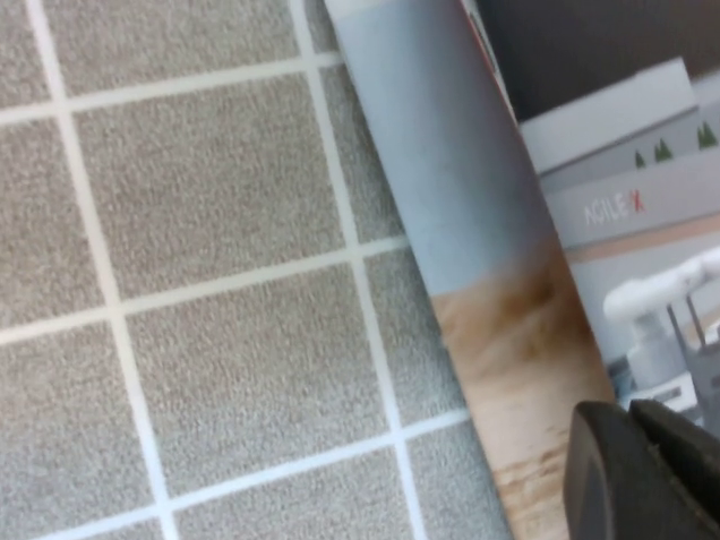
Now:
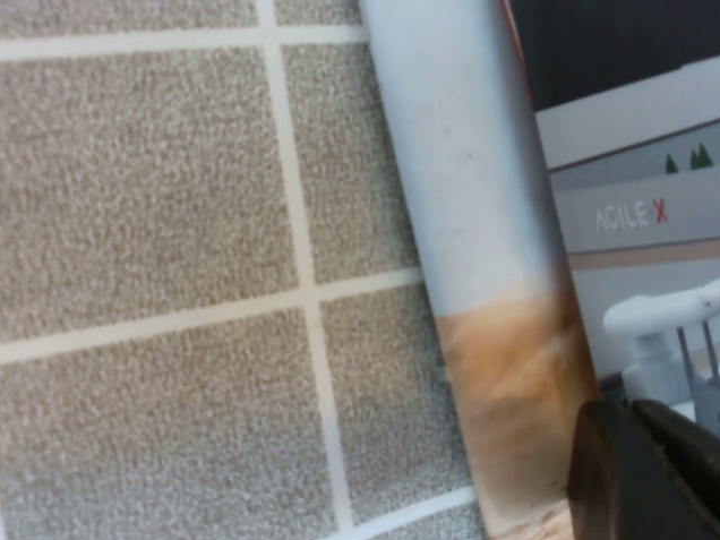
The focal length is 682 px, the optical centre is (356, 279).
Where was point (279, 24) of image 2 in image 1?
[316, 53]
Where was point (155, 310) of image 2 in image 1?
[243, 268]
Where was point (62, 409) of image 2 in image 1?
[186, 340]
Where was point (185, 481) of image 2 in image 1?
[273, 392]
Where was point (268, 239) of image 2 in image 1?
[320, 212]
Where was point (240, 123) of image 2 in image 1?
[293, 129]
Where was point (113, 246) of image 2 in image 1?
[212, 224]
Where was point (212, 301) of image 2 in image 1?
[282, 260]
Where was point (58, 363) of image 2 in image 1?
[181, 308]
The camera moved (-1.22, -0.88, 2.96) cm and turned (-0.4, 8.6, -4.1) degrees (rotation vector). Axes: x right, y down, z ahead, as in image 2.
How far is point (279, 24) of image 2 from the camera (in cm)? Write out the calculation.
Same point in image 1: (316, 53)
Lens distortion: small
Corrected for the turn = (316, 53) rotated by (0.4, -8.6, 4.1) degrees = (228, 37)
Disparity in x = 228 - 279 = -51 px
Pixels from centre = 228 - 356 = -128 px
Depth = (focal length × move right - pixels from centre × move ahead) / disparity = (682 × (-1.22) - (-128) × 2.96) / (-51) = (-832.04 - (-378.88)) / (-51) = -453.16 / (-51) = 8.9 cm
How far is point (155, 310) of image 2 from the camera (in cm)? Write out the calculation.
Same point in image 1: (243, 268)
Lens distortion: small
Corrected for the turn = (243, 268) rotated by (0.4, -8.6, 4.1) degrees = (136, 251)
Disparity in y = 251 - 310 = -59 px
Pixels from centre = 251 - 279 = -28 px
Depth = (focal length × move down - pixels from centre × move ahead) / disparity = (682 × (-0.88) - (-28) × 2.96) / (-59) = (-600.16 - (-82.88)) / (-59) = -517.28 / (-59) = 8.8 cm
